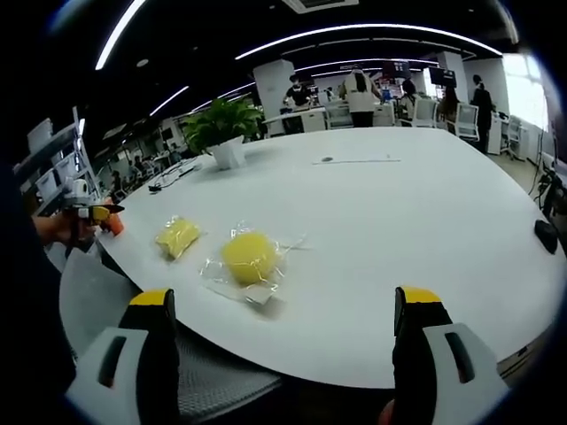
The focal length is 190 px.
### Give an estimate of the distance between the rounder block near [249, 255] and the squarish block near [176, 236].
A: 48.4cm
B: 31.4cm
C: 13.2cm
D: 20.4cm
D: 20.4cm

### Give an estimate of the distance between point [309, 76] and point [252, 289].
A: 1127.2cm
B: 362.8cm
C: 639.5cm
C: 639.5cm

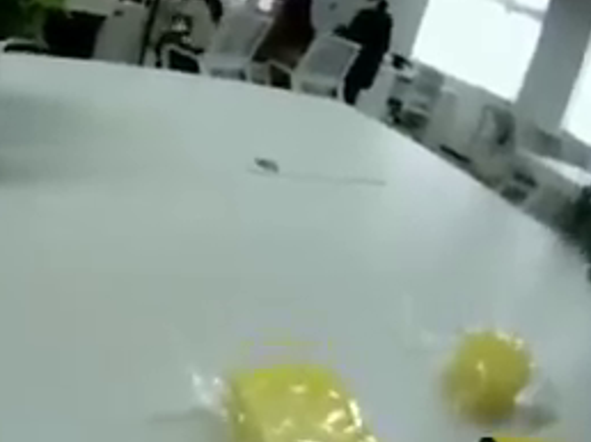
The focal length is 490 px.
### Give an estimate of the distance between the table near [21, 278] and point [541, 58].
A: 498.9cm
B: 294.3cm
A: 498.9cm

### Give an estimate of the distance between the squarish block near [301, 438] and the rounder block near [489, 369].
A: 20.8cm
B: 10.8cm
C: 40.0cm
A: 20.8cm

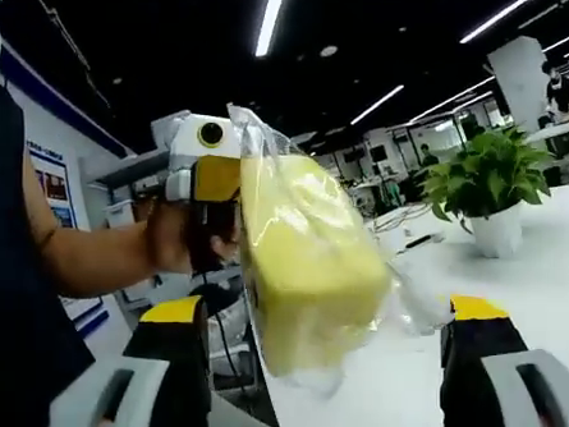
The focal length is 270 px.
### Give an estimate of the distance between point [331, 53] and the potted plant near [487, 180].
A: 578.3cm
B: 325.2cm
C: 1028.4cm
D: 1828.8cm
B: 325.2cm

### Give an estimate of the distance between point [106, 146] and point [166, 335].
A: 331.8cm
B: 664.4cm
A: 331.8cm

